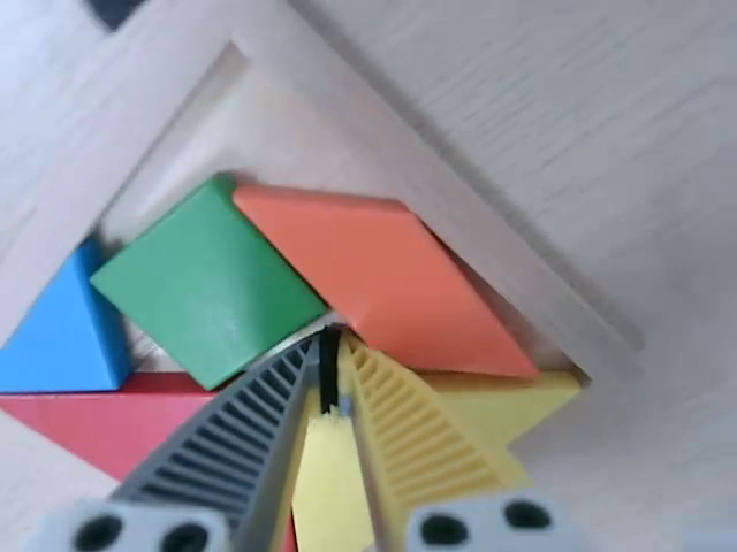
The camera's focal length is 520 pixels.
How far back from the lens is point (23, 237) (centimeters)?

In this image, the depth of point (23, 237) is roughly 11.3cm.

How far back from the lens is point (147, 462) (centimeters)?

In this image, the depth of point (147, 462) is roughly 8.5cm.

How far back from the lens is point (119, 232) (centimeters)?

In this image, the depth of point (119, 232) is roughly 11.3cm.

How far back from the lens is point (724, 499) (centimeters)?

In this image, the depth of point (724, 499) is roughly 14.6cm.

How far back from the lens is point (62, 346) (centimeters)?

In this image, the depth of point (62, 346) is roughly 12.1cm.

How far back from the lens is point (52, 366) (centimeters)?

In this image, the depth of point (52, 366) is roughly 12.3cm.

